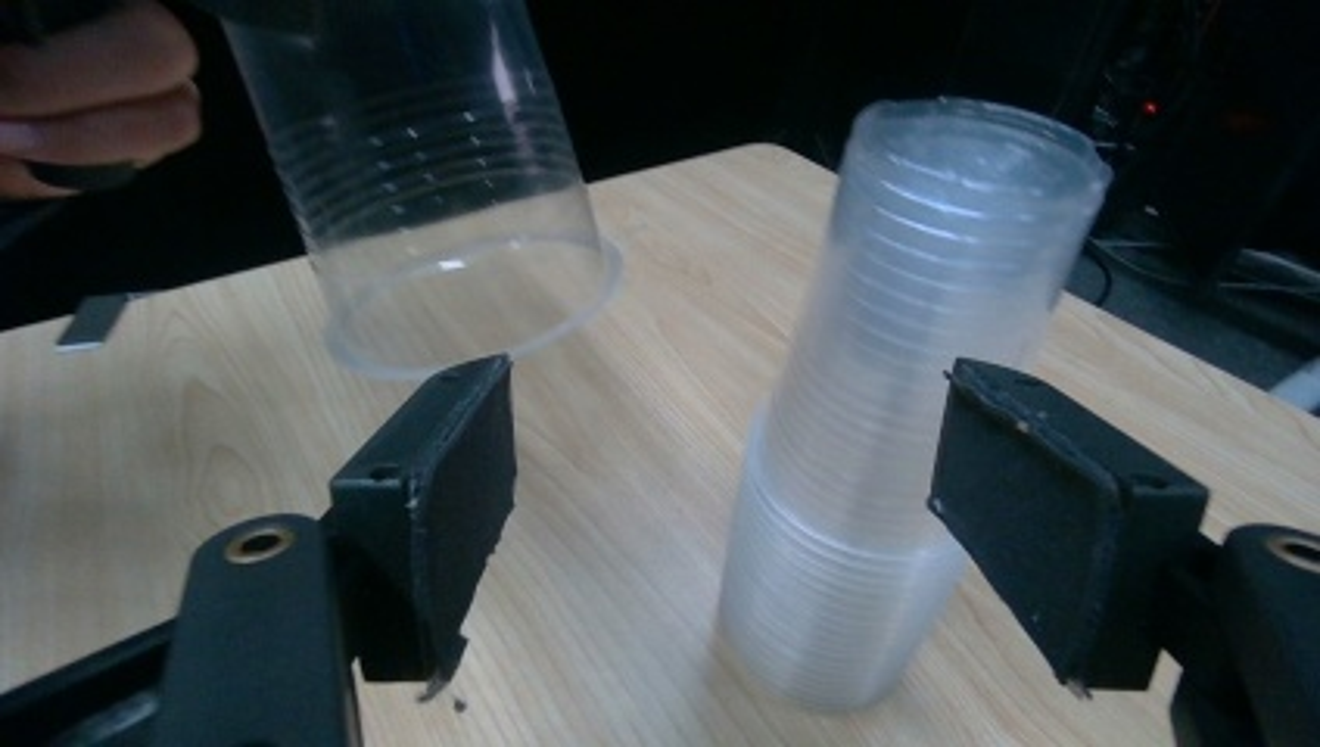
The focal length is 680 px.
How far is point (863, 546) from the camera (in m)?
0.170
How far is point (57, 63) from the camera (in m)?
0.163
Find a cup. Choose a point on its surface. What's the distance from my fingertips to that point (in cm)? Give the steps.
Where the fingertips would meet: pixel (712, 412), depth ≈ 11.2 cm
Cup: pixel (400, 85), depth ≈ 12.0 cm
Forward = object depth - fingertip depth = 12.0 - 11.2 = 0.8 cm
Right of the fingertips ≈ -5.5 cm
Down from the fingertips ≈ -5.8 cm
Distance = √(forward² + right² + down²) = √(0.8² + (-5.5)² + (-5.8)²) = 8.0 cm
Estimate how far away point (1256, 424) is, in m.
0.349
